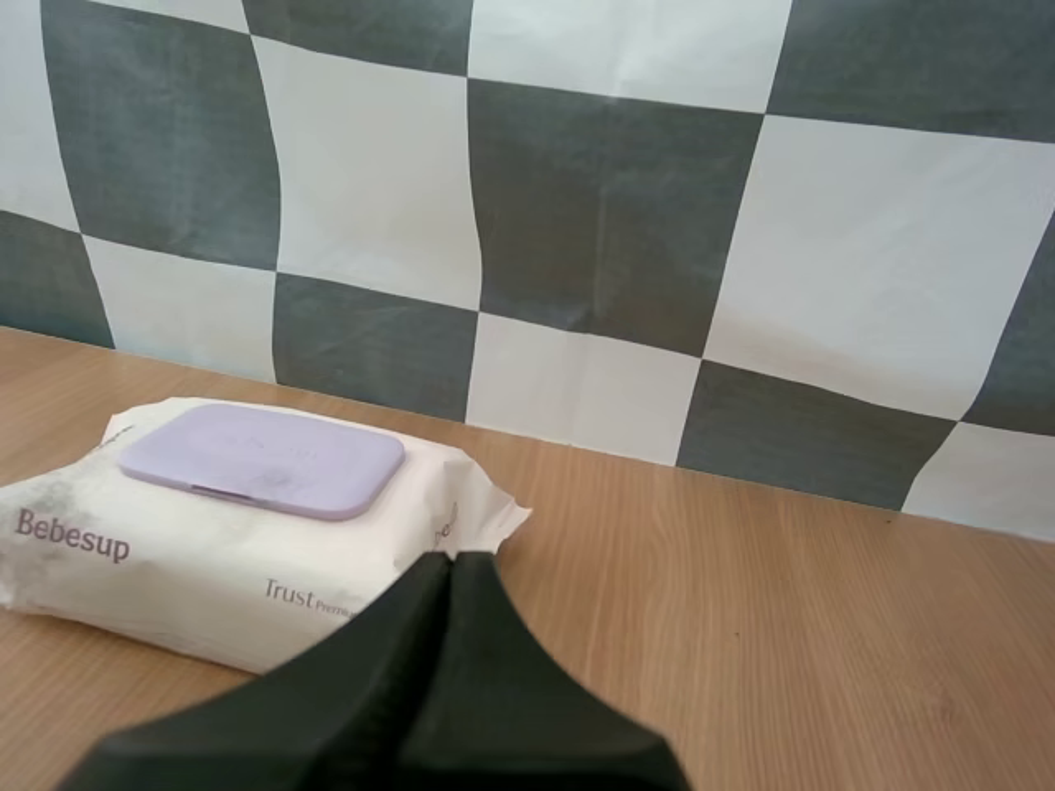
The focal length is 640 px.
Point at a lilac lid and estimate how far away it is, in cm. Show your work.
Position in the image: (264, 460)
Opposite edges: (147, 435), (386, 483)
Size in pixels = sqrt((386 - 147)**2 + (483 - 435)**2) = 244 px
Actual size ~ 10.8 cm
Depth = focal length * actual size / size in pixels = 640 * 10.8 / 244 = 28.3 cm
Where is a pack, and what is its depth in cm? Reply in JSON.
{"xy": [233, 526], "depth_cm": 24.3}
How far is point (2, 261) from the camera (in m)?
0.512
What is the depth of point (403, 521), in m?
0.256
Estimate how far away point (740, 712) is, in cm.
28.1
